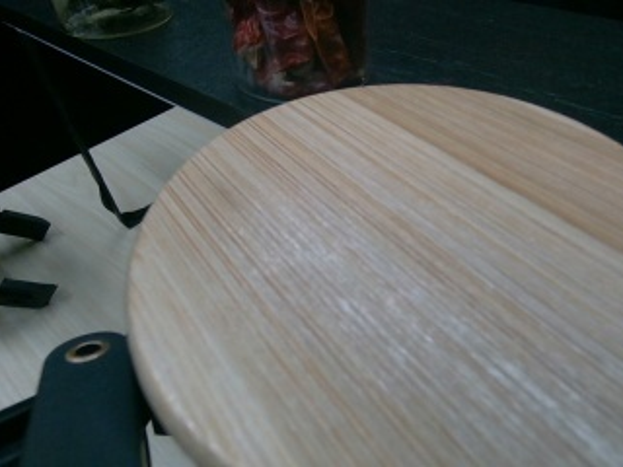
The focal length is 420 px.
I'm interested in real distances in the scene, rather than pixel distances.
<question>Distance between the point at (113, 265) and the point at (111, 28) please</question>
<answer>24.2 cm</answer>
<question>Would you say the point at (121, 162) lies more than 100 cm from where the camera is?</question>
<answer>no</answer>
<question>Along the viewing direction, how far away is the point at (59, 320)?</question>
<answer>38.2 cm</answer>
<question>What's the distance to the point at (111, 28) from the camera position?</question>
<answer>24.7 cm</answer>
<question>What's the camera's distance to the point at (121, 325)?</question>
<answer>37.3 cm</answer>
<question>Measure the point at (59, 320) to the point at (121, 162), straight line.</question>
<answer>23.2 cm</answer>
